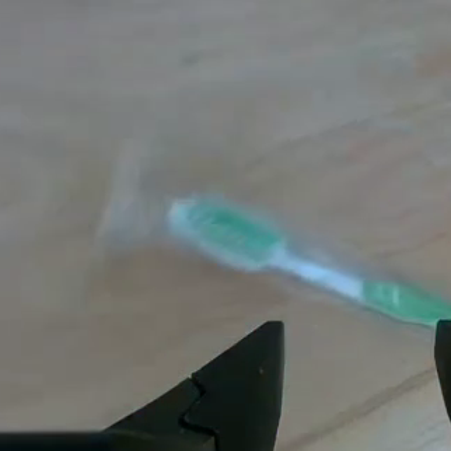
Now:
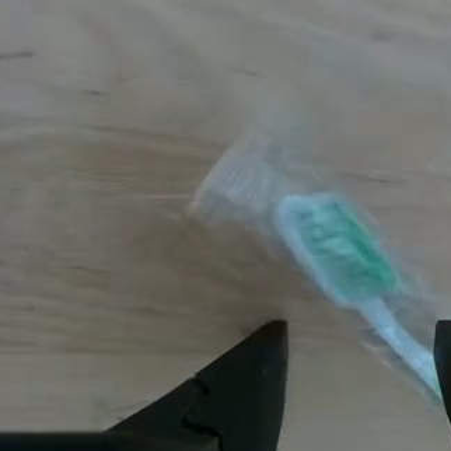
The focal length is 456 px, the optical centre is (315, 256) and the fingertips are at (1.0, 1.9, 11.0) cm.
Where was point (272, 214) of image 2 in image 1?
[167, 224]
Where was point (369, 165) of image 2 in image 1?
[235, 156]
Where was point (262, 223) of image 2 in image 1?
[162, 233]
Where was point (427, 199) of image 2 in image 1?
[293, 161]
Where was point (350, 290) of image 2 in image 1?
[255, 254]
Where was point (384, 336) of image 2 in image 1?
[304, 278]
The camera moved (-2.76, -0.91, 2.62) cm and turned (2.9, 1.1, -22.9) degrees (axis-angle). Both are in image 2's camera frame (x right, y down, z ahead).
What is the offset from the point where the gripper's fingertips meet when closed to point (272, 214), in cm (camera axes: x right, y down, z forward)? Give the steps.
Same point in image 1: (167, 224)
Lens distortion: small
Corrected for the turn = (167, 224) rotated by (-2.9, -1.1, 22.9) degrees = (178, 190)
Disparity in x = 178 − 272 = -94 px
Pixels from centre = 178 − 315 = -137 px
Depth = (focal length × move right − pixels from centre × move ahead) / disparity = (456 × (-2.76) − (-137) × 2.62) / (-94) = (-1258.56 − (-358.94)) / (-94) = -899.62 / (-94) = 9.6 cm
Right of the camera = (x − centre x) × depth / focal length = (272 − 315) × 9.6 / 456 = -0.9 cm
Down from the camera = (y − centre y) × depth / focal length = (214 − 256) × 9.6 / 456 = -0.9 cm
From the fingertips = (right, down, depth) − fingertips = (-0.9, -0.9, 9.6) − (1.0, 1.9, 11.0) = (-1.9, -2.8, -1.4) cm
Would the fingertips close on that exact spot? no
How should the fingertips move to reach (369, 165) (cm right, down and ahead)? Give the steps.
Same point in image 1: (235, 156)
Lens distortion: small
Corrected for the turn = (235, 156) rotated by (-2.9, -1.1, 22.9) degrees = (268, 154)
Disparity in x = 268 − 369 = -101 px
Pixels from centre = 268 − 315 = -47 px
Depth = (focal length × move right − pixels from centre × move ahead) / disparity = (456 × (-2.76) − (-47) × 2.62) / (-101) = (-1258.56 − (-123.14)) / (-101) = -1135.42 / (-101) = 11.2 cm
Right of the camera = (x − centre x) × depth / focal length = (369 − 315) × 11.2 / 456 = 1.3 cm
Down from the camera = (y − centre y) × depth / focal length = (165 − 256) × 11.2 / 456 = -2.2 cm
From the fingertips = (right, down, depth) − fingertips = (1.3, -2.2, 11.2) − (1.0, 1.9, 11.0) = (0.3, -4.1, 0.2) cm
Would the fingertips close on that exact spot? no
